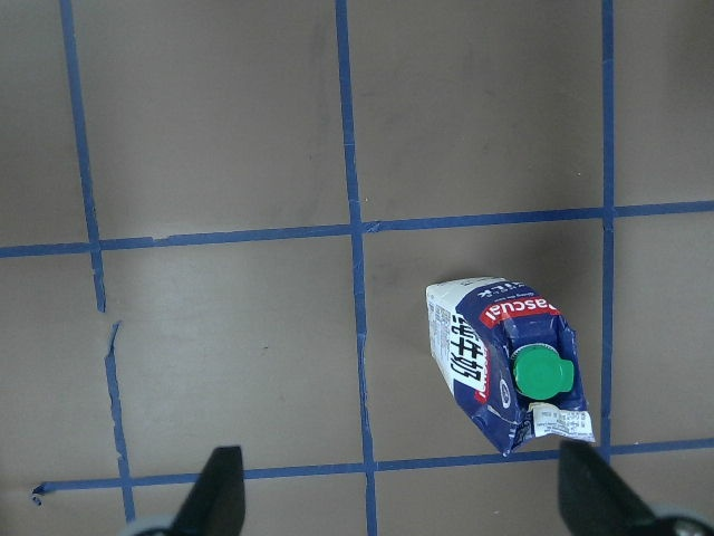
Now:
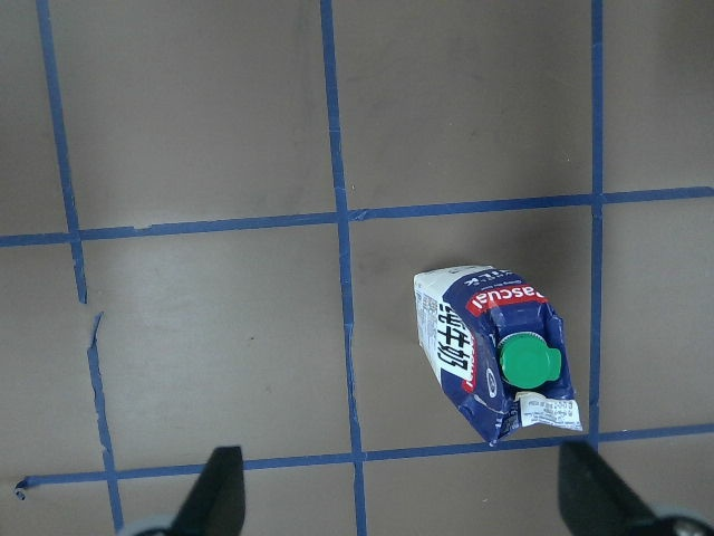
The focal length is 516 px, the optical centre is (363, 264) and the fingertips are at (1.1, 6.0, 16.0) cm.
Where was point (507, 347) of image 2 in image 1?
[520, 359]
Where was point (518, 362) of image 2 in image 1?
[531, 373]
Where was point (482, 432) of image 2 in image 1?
[496, 443]
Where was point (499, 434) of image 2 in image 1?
[512, 445]
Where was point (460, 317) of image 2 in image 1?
[473, 328]
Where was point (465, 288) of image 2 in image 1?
[478, 300]
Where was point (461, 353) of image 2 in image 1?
[474, 364]
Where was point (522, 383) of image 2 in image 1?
[535, 394]
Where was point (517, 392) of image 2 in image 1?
[530, 403]
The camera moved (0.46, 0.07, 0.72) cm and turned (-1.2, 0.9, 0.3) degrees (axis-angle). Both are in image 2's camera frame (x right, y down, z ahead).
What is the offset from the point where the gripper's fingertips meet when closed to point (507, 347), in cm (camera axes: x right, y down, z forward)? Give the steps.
Same point in image 1: (520, 359)
Lens distortion: small
Corrected for the turn = (520, 359) rotated by (1.2, -0.9, -0.3) degrees = (511, 347)
Disparity in x = 511 − 507 = 4 px, too small to triangulate
Depth by eye ≈ 30.4 cm
Right of the camera = (x − centre x) × depth / focal length = (507 − 363) × 30.4 / 516 = 8.5 cm
Down from the camera = (y − centre y) × depth / focal length = (347 − 264) × 30.4 / 516 = 4.9 cm
From the fingertips = (right, down, depth) − fingertips = (8.5, 4.9, 30.4) − (1.1, 6.0, 16.0) = (7.4, -1.1, 14.4) cm
Is that point where the fingertips would close? no
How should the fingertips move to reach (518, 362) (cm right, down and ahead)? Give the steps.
Same point in image 1: (531, 373)
Lens distortion: small
Corrected for the turn = (531, 373) rotated by (1.2, -0.9, -0.3) degrees = (522, 360)
Disparity in x = 522 − 518 = 4 px, too small to triangulate
Depth by eye ≈ 30.3 cm
Right of the camera = (x − centre x) × depth / focal length = (518 − 363) × 30.3 / 516 = 9.1 cm
Down from the camera = (y − centre y) × depth / focal length = (362 − 264) × 30.3 / 516 = 5.8 cm
From the fingertips = (right, down, depth) − fingertips = (9.1, 5.8, 30.3) − (1.1, 6.0, 16.0) = (8.0, -0.2, 14.3) cm
Is that point where the fingertips would close? no
